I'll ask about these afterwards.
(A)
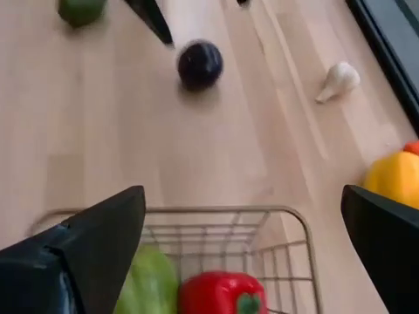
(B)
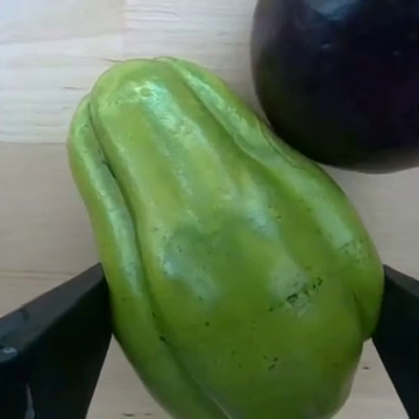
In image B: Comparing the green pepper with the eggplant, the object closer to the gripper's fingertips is the green pepper.
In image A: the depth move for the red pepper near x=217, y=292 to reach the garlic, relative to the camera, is farther
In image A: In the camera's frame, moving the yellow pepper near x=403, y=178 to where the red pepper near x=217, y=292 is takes 21 cm to the left, 9 cm down and 7 cm back.
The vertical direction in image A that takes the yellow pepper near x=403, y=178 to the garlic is up.
